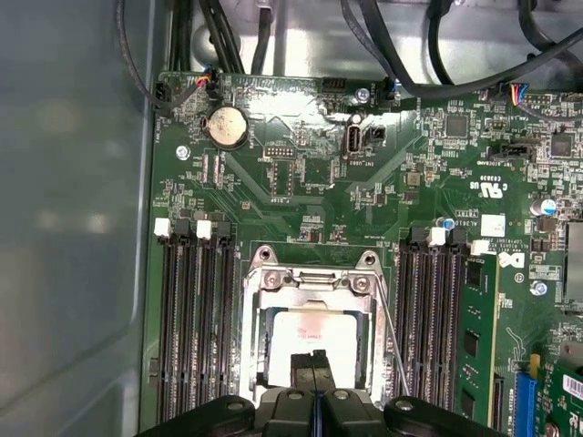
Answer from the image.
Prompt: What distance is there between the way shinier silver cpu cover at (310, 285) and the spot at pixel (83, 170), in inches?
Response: 4.5 in.

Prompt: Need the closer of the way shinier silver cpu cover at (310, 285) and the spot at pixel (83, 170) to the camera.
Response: The spot at pixel (83, 170).

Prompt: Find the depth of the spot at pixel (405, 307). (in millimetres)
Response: 190 mm.

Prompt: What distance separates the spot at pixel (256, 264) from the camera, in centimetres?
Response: 19.1 cm.

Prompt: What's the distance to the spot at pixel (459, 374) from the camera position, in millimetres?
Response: 186 mm.

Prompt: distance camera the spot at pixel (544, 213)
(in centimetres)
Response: 18.7 cm.

